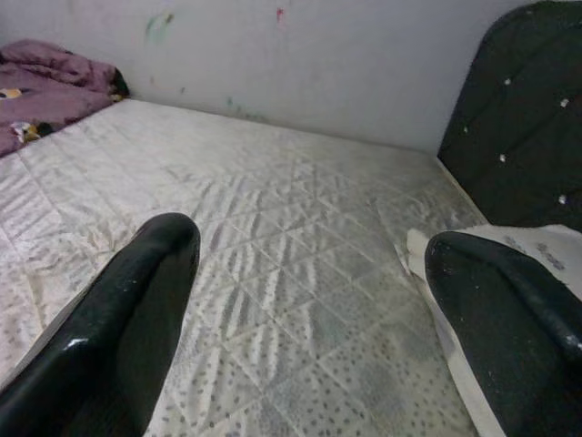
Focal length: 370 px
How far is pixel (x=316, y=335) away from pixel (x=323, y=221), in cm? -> around 35.6 cm
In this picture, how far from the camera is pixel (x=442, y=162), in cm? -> around 140.5 cm
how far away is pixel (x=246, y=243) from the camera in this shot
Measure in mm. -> around 768 mm
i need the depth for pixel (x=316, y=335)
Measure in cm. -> around 59.4 cm
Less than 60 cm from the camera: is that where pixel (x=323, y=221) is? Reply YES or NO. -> NO
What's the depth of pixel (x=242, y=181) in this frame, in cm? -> around 100.0 cm
